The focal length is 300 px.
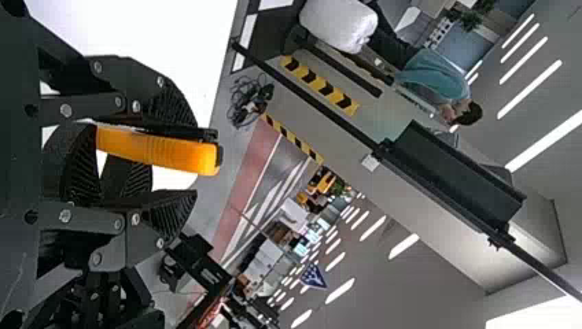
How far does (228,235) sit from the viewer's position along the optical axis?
560.4 cm

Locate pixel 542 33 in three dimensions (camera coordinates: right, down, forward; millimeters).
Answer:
(6247, -3227, 7329)

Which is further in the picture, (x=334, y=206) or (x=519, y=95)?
(x=334, y=206)

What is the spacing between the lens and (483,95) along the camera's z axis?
316.63 inches

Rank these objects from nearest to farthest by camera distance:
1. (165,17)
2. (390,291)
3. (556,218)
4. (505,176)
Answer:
(165,17) → (505,176) → (556,218) → (390,291)

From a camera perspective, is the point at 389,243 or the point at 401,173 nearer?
the point at 401,173

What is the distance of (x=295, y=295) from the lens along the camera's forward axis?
8.55m

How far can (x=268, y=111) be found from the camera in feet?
9.54

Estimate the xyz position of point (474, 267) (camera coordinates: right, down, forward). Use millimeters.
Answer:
(1587, 912, 2560)

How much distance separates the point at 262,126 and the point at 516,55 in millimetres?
8079

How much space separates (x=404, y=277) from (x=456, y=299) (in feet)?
4.54

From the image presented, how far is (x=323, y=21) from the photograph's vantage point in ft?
7.42

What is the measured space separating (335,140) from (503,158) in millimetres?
3146

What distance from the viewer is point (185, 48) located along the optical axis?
0.47 metres

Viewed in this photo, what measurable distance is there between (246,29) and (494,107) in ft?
21.26

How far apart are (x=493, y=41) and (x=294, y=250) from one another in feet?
33.94

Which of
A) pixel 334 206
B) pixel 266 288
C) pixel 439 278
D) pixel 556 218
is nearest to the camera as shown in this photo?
pixel 556 218

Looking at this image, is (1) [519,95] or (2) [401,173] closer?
(2) [401,173]

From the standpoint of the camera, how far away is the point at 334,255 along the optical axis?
30.365 ft

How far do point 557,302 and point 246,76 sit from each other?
2.68 m

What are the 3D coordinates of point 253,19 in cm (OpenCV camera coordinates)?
(-24.2, -91.9, 189.6)

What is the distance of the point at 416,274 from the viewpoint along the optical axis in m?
4.05

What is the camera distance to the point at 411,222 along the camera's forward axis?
105.32 inches
